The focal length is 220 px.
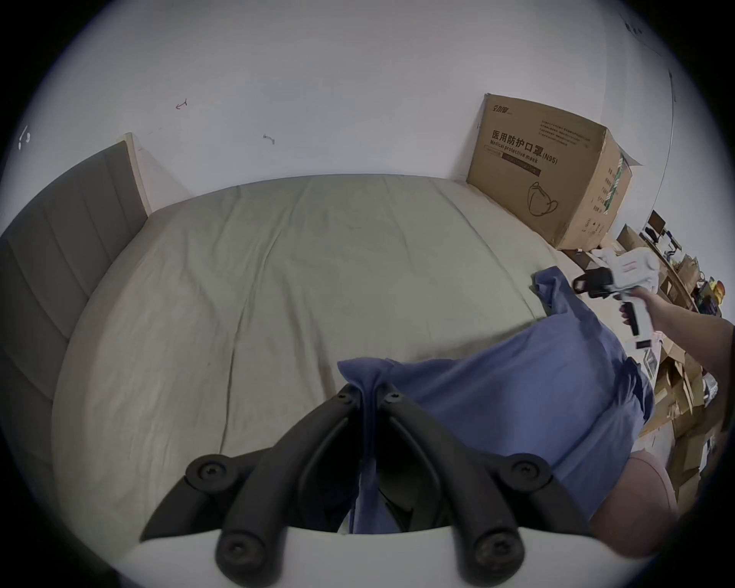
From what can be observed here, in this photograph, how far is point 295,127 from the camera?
614mm

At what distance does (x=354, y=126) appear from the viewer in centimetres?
67.1

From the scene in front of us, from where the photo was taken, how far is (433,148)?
810 mm

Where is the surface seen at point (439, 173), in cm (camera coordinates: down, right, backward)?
(-58.5, 34.4, -91.0)

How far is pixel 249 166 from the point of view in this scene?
66.0 cm

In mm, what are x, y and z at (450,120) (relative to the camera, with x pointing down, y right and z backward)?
(-778, 367, -717)

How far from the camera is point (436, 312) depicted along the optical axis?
31.8 centimetres

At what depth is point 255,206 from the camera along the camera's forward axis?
0.54m

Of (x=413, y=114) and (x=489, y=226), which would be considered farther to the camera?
(x=413, y=114)

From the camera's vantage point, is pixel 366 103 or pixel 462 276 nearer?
pixel 462 276

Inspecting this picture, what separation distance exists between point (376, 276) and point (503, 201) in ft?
2.62

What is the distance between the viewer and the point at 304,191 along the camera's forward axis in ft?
2.03

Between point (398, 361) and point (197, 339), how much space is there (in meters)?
0.28

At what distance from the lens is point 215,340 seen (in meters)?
0.25

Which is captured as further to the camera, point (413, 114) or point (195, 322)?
point (413, 114)

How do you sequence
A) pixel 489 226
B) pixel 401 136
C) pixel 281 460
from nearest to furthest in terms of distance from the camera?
pixel 281 460, pixel 489 226, pixel 401 136

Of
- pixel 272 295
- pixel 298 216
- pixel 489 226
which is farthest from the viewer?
pixel 489 226

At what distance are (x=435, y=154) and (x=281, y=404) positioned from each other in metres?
1.07

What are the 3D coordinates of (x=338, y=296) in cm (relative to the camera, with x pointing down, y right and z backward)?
(0.2, -4.4, -32.4)

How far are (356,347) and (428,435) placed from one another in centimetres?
20.8

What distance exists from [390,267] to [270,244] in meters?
0.24

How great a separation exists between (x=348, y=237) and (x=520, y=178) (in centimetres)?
76.9

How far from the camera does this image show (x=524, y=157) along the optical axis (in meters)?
0.60
